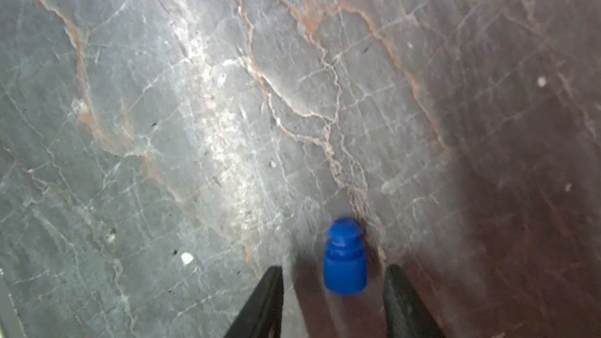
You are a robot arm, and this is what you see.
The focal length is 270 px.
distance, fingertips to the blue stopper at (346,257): 1 centimeter
